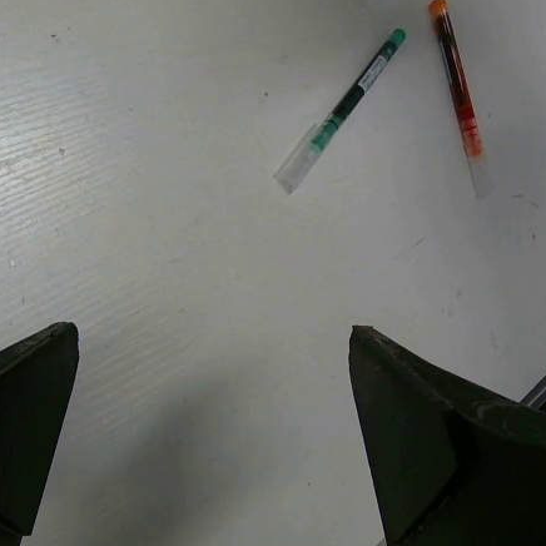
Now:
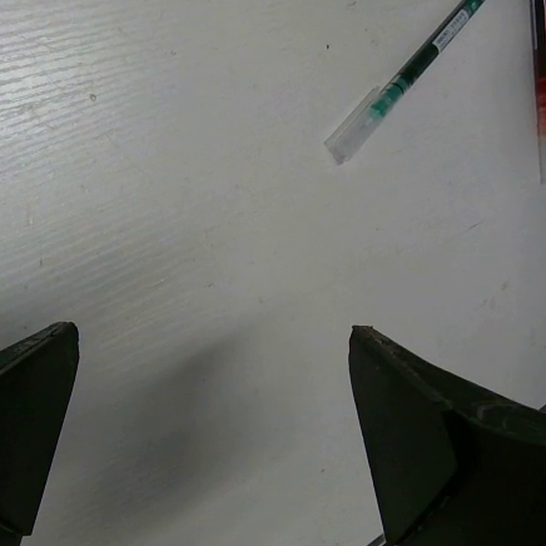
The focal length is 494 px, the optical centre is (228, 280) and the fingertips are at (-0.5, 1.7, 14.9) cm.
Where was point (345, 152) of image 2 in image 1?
[292, 183]
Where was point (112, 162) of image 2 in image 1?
[82, 206]
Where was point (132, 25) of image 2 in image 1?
[92, 88]
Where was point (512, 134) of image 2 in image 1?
[443, 156]
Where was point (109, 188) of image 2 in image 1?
[82, 229]
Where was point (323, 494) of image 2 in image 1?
[313, 509]
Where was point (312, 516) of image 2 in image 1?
[304, 533]
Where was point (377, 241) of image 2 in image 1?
[333, 260]
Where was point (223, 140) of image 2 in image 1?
[181, 180]
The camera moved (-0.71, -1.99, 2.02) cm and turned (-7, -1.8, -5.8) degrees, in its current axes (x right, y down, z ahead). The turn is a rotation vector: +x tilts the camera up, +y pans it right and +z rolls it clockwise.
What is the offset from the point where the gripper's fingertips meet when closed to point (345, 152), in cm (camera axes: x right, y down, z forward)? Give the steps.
Match in image 1: (292, 183)
Lens distortion: small
With the camera's turn undone = (292, 183) rotated by (7, 1.8, 5.8) degrees = (323, 126)
Disparity in y = 126 − 152 = -26 px
Pixels from centre = 126 − 280 = -154 px
Depth = (focal length × move down − pixels from centre × move ahead) ÷ disparity = (494 × (-1.99) − (-154) × 2.02) ÷ (-26) = (-983.06 − (-311.08)) ÷ (-26) = -671.98 ÷ (-26) = 25.8 cm
Right of the camera = (x − centre x) × depth ÷ focal length = (345 − 228) × 25.8 ÷ 494 = 6.1 cm
Down from the camera = (y − centre y) × depth ÷ focal length = (152 − 280) × 25.8 ÷ 494 = -6.7 cm
From the fingertips = (right, down, depth) − fingertips = (6.1, -6.7, 25.8) − (-0.5, 1.7, 14.9) = (6.6, -8.4, 10.9) cm
Between the fingers? no
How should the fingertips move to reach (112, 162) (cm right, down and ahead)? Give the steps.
Match in image 1: (82, 206)
Lens distortion: small
With the camera's turn undone = (82, 206) rotated by (7, 1.8, 5.8) degrees = (106, 130)
Disparity in y = 130 − 162 = -32 px
Pixels from centre = 130 − 280 = -150 px
Depth = (focal length × move down − pixels from centre × move ahead) ÷ disparity = (494 × (-1.99) − (-150) × 2.02) ÷ (-32) = (-983.06 − (-303)) ÷ (-32) = -680.06 ÷ (-32) = 21.3 cm
Right of the camera = (x − centre x) × depth ÷ focal length = (112 − 228) × 21.3 ÷ 494 = -5.0 cm
Down from the camera = (y − centre y) × depth ÷ focal length = (162 − 280) × 21.3 ÷ 494 = -5.1 cm
From the fingertips = (right, down, depth) − fingertips = (-5.0, -5.1, 21.3) − (-0.5, 1.7, 14.9) = (-4.5, -6.8, 6.4) cm
Between the fingers? no
